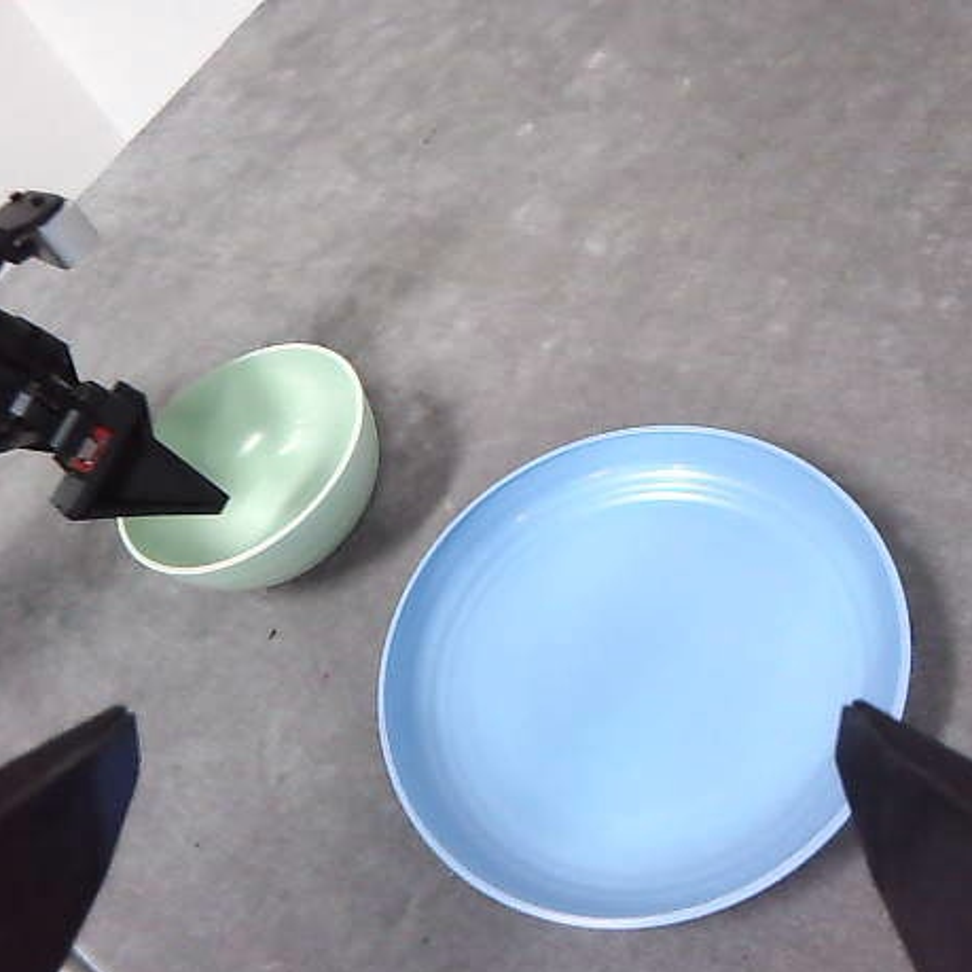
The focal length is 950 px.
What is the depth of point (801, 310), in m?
0.44
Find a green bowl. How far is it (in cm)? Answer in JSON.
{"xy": [274, 424], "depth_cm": 52.1}
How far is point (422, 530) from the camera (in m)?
0.46
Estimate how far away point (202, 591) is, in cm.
48.9
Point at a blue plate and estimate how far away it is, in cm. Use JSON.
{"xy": [632, 644], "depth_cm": 37.3}
